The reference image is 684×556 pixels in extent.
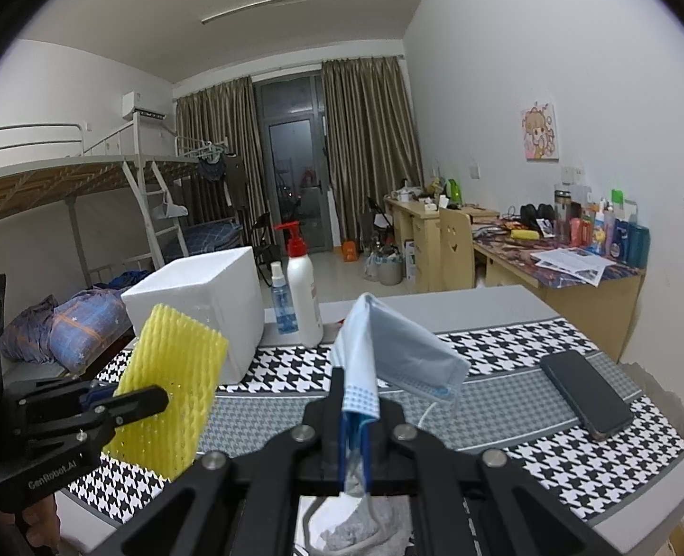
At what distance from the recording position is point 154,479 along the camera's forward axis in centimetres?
21.6

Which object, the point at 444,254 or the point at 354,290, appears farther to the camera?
the point at 354,290

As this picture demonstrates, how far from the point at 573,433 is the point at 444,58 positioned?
9.823ft

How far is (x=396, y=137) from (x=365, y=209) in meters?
1.104

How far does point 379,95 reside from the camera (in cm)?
335.6

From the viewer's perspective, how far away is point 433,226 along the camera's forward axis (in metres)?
1.813

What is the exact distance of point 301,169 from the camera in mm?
3880

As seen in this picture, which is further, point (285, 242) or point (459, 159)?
point (285, 242)

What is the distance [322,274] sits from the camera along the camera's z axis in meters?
3.243

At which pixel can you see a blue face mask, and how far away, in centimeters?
(390, 352), 16.1 centimeters

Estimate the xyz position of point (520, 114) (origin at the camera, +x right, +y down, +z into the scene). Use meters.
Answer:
(1.018, -0.984, 1.265)

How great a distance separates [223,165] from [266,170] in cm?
105.6

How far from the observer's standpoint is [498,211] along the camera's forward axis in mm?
1805

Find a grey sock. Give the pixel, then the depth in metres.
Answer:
[361, 533], 0.146 metres

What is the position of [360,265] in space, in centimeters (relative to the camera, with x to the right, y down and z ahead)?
(21.7, -14.6, 338.0)

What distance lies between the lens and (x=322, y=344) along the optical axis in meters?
0.472

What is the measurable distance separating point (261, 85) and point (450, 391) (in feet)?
14.856

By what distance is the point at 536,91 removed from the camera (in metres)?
1.035

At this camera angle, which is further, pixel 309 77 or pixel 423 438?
pixel 309 77
